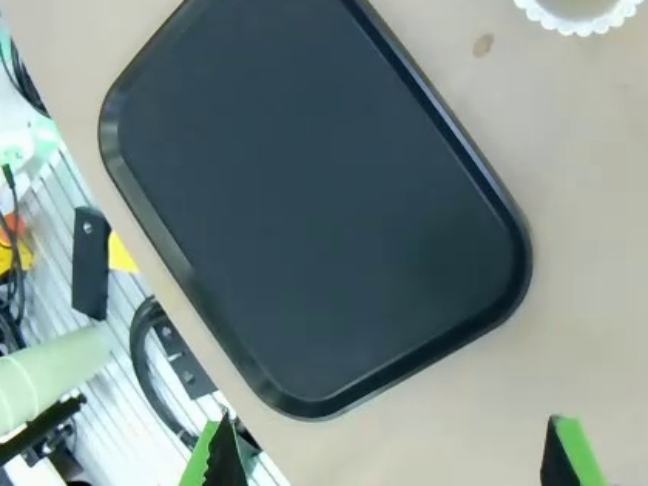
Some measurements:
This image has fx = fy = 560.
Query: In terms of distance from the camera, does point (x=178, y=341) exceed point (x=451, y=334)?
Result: yep
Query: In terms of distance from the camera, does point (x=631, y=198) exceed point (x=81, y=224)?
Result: nope
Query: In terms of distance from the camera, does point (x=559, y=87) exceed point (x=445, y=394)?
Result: nope
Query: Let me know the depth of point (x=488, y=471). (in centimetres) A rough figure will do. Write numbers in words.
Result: forty-one centimetres
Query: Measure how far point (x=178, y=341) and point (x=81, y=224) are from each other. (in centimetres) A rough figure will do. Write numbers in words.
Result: twenty-one centimetres
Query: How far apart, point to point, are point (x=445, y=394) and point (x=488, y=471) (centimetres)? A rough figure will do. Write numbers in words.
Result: eight centimetres
